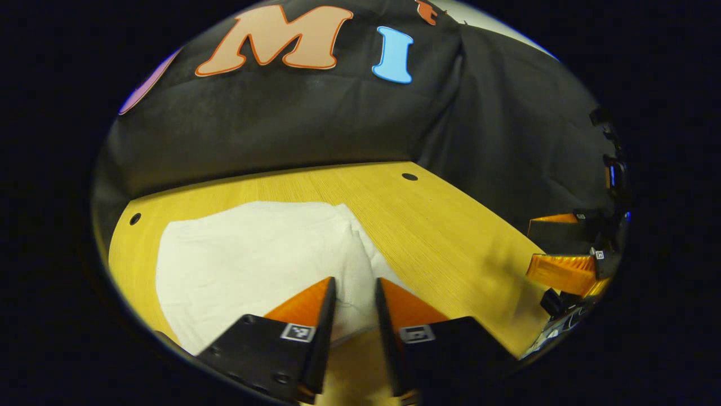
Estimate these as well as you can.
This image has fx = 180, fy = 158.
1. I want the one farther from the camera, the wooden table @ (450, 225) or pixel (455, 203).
pixel (455, 203)
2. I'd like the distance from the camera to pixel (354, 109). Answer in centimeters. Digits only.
45.0
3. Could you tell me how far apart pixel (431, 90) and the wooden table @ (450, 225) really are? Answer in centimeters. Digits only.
54.9
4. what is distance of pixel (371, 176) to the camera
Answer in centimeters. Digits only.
52.5
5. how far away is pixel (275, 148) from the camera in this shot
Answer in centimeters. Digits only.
43.2
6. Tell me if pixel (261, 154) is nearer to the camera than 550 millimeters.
Yep.
